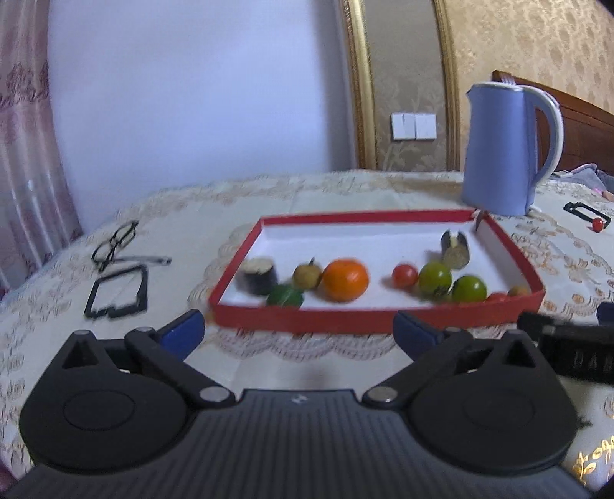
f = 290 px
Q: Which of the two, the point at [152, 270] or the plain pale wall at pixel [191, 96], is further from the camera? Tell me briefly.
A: The plain pale wall at pixel [191, 96] lies farther out.
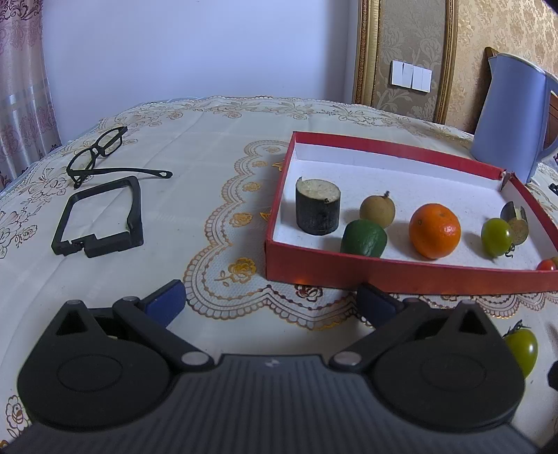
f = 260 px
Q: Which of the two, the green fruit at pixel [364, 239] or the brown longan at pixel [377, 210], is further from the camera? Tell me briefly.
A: The brown longan lies farther out.
